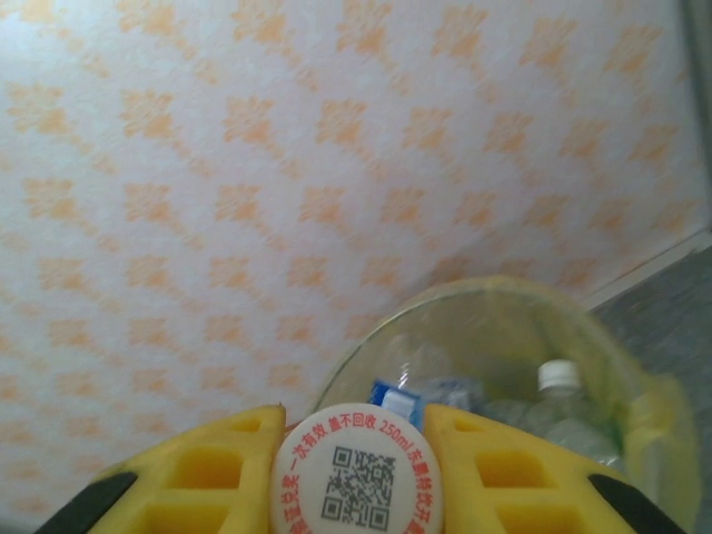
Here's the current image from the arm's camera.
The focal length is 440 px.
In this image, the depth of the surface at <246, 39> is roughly 39 cm.
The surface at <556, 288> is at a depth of 62 cm.
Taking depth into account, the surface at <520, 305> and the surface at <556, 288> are 33 cm apart.
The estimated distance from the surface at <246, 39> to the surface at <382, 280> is 32 cm.
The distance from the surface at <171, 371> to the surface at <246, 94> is 40 cm.
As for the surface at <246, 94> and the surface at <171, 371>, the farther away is the surface at <171, 371>.
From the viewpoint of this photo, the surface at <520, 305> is 34 cm away.
